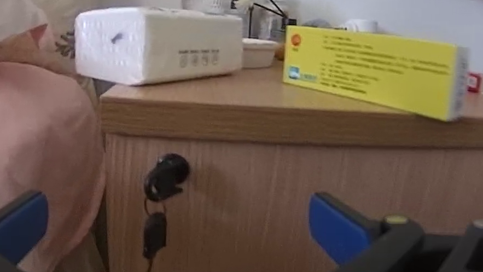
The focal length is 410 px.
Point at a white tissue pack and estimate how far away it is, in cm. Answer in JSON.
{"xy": [156, 46], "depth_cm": 30.5}
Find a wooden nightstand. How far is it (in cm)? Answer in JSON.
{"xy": [323, 115], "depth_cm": 26.3}
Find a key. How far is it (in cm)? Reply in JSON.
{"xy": [156, 232], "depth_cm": 26.6}
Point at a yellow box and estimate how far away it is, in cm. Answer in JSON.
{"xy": [372, 71], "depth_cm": 28.6}
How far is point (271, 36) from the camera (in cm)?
64.2
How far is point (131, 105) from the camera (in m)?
0.267
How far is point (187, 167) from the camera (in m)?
0.281
